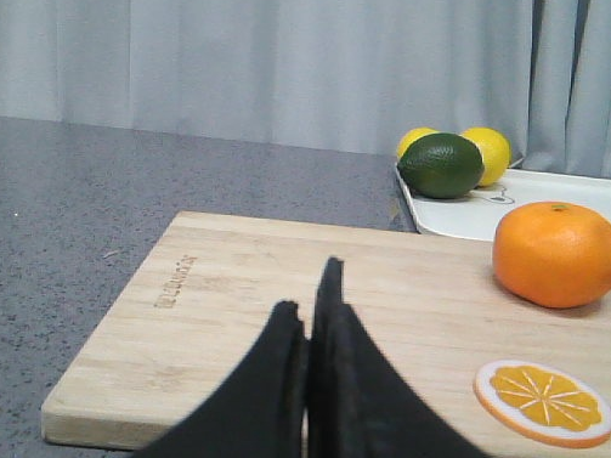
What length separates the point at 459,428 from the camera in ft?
0.813

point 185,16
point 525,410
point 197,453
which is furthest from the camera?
point 185,16

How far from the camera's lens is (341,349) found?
0.316ft

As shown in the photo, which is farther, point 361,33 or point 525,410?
point 361,33

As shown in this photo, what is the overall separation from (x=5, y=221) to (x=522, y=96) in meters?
0.607

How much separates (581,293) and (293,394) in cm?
29.7

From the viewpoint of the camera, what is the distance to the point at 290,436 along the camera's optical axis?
8.2 centimetres

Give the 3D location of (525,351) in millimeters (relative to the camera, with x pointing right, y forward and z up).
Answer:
(114, 309, -63)

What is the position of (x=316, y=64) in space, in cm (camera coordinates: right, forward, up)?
(1.4, 75.4, 20.9)

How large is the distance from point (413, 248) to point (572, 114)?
474mm

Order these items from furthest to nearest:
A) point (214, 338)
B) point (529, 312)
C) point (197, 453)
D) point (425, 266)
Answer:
point (425, 266) → point (529, 312) → point (214, 338) → point (197, 453)

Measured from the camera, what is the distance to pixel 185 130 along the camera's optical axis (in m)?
0.782

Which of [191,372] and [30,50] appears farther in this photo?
[30,50]

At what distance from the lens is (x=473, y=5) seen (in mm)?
732

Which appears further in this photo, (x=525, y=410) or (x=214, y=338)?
(x=214, y=338)

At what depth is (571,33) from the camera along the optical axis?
0.738 metres

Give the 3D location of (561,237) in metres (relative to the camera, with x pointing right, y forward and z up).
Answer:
(0.148, 0.342, -0.005)

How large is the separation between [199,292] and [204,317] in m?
0.029

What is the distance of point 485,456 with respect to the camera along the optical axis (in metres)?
0.069

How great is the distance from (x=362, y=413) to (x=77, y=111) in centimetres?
77.9

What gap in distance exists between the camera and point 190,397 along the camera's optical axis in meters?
0.250

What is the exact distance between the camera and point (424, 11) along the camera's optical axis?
0.728 m

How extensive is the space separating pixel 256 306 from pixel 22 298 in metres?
0.135
